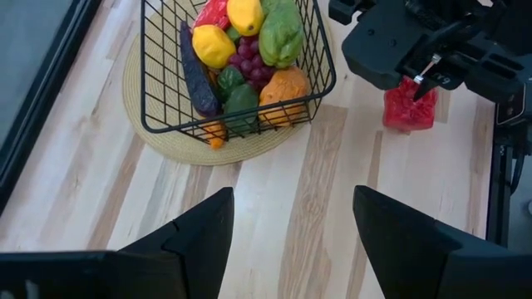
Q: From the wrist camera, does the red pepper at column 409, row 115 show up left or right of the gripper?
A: Right.
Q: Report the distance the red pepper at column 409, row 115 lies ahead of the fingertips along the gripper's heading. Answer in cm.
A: 21.8 cm.
